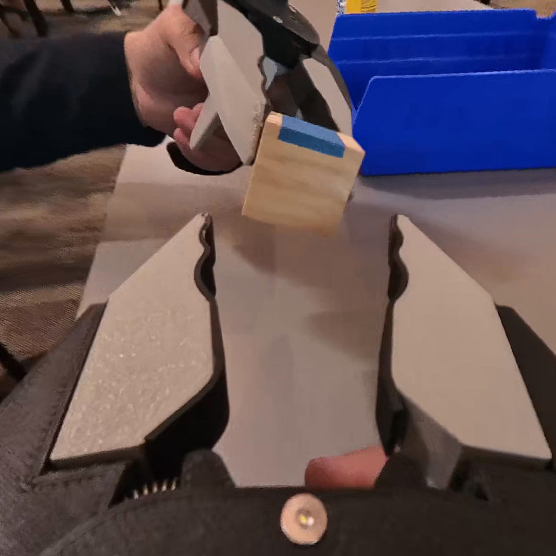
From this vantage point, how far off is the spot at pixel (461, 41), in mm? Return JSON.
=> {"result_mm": 454}
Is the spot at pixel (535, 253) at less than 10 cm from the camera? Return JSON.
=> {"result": false}
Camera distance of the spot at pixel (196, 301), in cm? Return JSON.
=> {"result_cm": 9}
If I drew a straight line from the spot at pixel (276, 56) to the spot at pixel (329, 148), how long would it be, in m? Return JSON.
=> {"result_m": 0.12}
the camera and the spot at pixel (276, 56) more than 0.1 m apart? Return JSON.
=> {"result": true}
